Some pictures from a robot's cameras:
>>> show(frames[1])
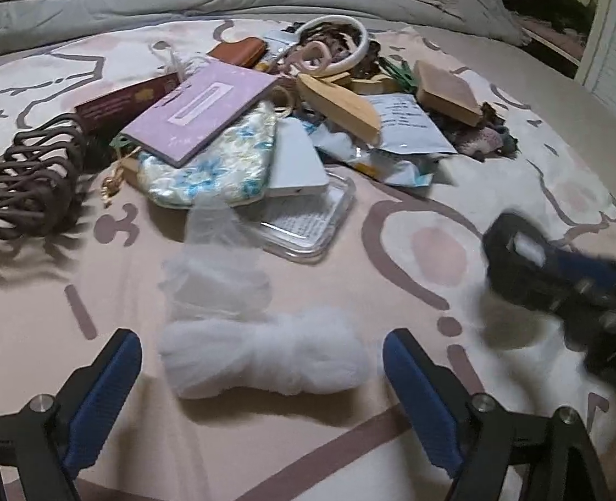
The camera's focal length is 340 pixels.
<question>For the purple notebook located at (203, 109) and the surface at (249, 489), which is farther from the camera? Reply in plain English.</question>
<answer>Given the purple notebook located at (203, 109) and the surface at (249, 489), the farther one from the lens is the purple notebook located at (203, 109).</answer>
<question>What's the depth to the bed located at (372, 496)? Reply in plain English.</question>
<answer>From the look of it, the bed located at (372, 496) is 9.9 cm from the camera.</answer>
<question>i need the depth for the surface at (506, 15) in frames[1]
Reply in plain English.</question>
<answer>The picture puts the surface at (506, 15) in frames[1] at a depth of 91.0 cm.</answer>
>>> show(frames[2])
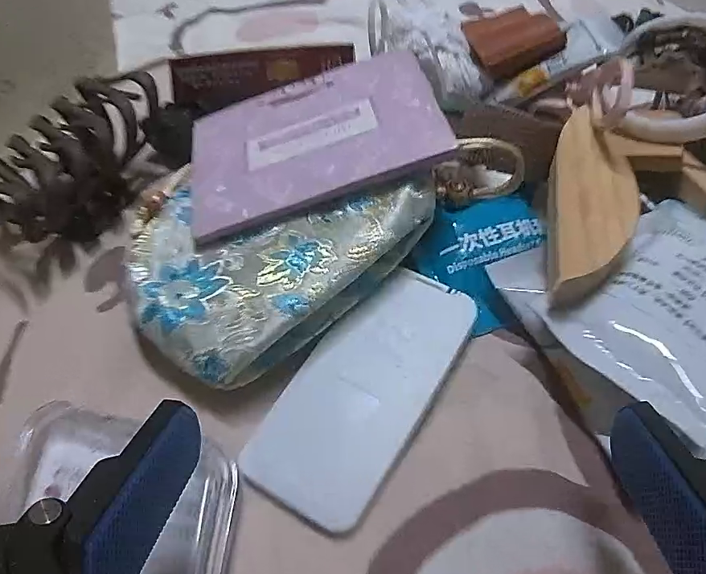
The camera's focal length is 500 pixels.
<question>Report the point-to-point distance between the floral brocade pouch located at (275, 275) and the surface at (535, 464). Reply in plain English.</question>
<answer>Measured in 3D, the distance from the floral brocade pouch located at (275, 275) to the surface at (535, 464) is 9.4 cm.</answer>
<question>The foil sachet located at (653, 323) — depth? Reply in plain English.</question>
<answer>The foil sachet located at (653, 323) sits 12.8 cm from the camera.</answer>
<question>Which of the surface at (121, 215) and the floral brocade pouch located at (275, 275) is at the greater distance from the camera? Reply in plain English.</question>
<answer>Comparing the surface at (121, 215) with the floral brocade pouch located at (275, 275), the object at greater depth is the surface at (121, 215).</answer>
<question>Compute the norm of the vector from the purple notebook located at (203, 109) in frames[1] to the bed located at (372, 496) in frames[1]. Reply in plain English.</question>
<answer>A straight line from the purple notebook located at (203, 109) in frames[1] to the bed located at (372, 496) in frames[1] would be 22.5 cm long.</answer>
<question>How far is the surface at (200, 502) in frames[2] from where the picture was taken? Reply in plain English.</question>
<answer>The camera is separated from the surface at (200, 502) in frames[2] by 12.7 cm.</answer>
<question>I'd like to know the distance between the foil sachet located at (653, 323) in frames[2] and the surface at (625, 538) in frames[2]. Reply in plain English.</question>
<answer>The estimated distance from the surface at (625, 538) in frames[2] to the foil sachet located at (653, 323) in frames[2] is 6.5 cm.</answer>
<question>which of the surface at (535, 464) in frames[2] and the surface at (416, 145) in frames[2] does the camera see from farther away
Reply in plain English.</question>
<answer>When the surface at (535, 464) in frames[2] and the surface at (416, 145) in frames[2] are compared by camera distance, the farther is the surface at (416, 145) in frames[2].</answer>
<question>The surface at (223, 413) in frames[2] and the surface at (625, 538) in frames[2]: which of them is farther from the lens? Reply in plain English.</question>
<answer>Out of the surface at (223, 413) in frames[2] and the surface at (625, 538) in frames[2], the one further from the camera is the surface at (223, 413) in frames[2].</answer>
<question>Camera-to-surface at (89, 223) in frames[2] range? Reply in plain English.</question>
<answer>Looking through the camera, the surface at (89, 223) in frames[2] is about 19.6 cm away.</answer>
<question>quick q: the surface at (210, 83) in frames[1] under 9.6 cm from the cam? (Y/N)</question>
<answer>N</answer>
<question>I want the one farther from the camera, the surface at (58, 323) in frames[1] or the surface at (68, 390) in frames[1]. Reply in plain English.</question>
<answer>Comparing the surface at (58, 323) in frames[1] with the surface at (68, 390) in frames[1], the object at greater depth is the surface at (58, 323) in frames[1].</answer>
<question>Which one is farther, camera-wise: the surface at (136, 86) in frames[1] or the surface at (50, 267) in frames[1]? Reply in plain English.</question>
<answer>Between the surface at (136, 86) in frames[1] and the surface at (50, 267) in frames[1], the one lying at greater depth is the surface at (136, 86) in frames[1].</answer>
